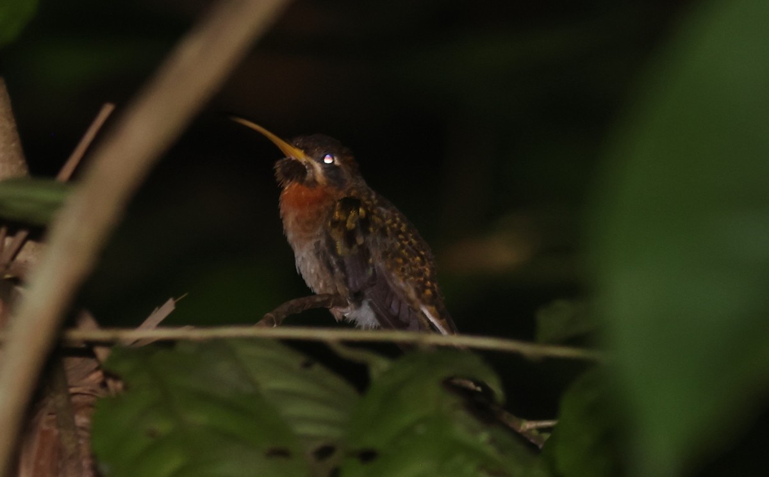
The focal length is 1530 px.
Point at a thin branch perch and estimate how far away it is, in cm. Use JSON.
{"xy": [332, 335], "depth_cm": 38.4}
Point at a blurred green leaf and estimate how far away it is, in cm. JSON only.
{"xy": [562, 321], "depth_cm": 42.5}
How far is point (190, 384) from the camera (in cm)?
38.3
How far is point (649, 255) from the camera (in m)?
0.303
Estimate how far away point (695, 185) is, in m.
0.303
